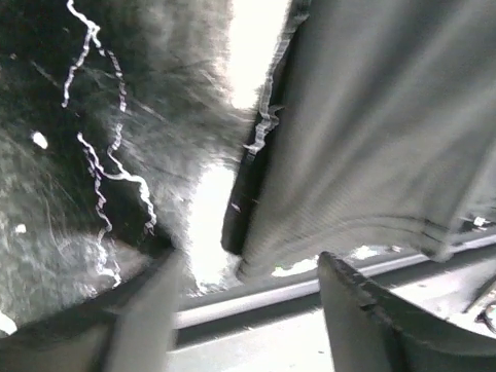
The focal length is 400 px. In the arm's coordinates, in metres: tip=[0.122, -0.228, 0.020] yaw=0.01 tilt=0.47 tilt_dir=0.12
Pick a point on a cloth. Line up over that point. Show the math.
Cloth: at (406, 114)
Spot straight below the gripper: (233, 235)
Error right in the image: about 0.073 m
Error up in the image: about 0.035 m
Image right, in the arm's axes = (cos(yaw), sin(yaw)) = (cos(0.01), sin(0.01)) = (1.000, 0.010)
Image up, in the arm's axes = (-sin(yaw), cos(yaw)) = (-0.010, 1.000)
Move = error right * image right + error up * image up = 0.073 * (1.000, 0.010) + 0.035 * (-0.010, 1.000) = (0.073, 0.036) m
Target = tip + move = (0.122, -0.228) + (0.073, 0.036) = (0.195, -0.192) m
Length of the move = sqrt(0.073^2 + 0.036^2) = 0.081 m
Lined up before moving (within 0.02 m)? 0.081 >= 0.02, so no
